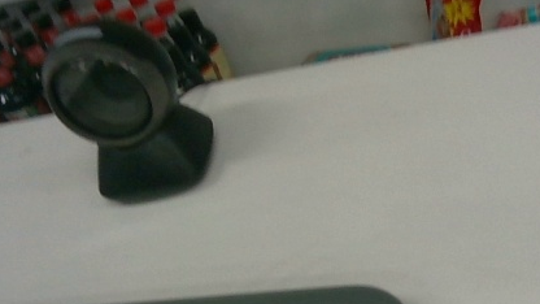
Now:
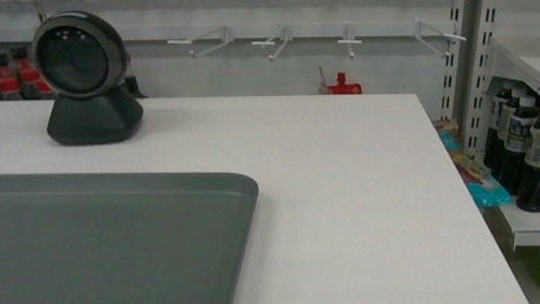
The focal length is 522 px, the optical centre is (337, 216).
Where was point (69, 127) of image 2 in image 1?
[125, 182]
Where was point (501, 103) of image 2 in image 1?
out of view
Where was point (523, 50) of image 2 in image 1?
out of view
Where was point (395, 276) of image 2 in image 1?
out of view
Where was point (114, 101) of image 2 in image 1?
[173, 135]
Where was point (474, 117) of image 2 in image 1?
out of view
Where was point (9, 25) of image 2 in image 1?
out of view
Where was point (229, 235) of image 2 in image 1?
out of view
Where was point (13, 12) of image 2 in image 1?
out of view
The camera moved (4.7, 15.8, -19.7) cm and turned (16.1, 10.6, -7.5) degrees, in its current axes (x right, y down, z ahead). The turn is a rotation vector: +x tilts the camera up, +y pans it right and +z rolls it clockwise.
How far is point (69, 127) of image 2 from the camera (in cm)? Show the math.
Match in image 1: (125, 182)
Lens distortion: small
Corrected for the turn = (125, 182) rotated by (-16.1, -10.6, 7.5) degrees = (-6, 297)
Shift in y = 297 − 127 = 170 px
Pixels from centre = 297 − 216 = 81 px
Depth = (focal length × move down − pixels from centre × move ahead) ÷ shift = (522 × 15.8 − 81 × (-19.7)) ÷ 170 = (8247.6 − (-1595.7)) ÷ 170 = 9843.3 ÷ 170 = 57.9 cm
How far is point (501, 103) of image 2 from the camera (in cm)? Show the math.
Match in image 1: out of view, so can't triangulate
Depth ≈ 117.7 cm
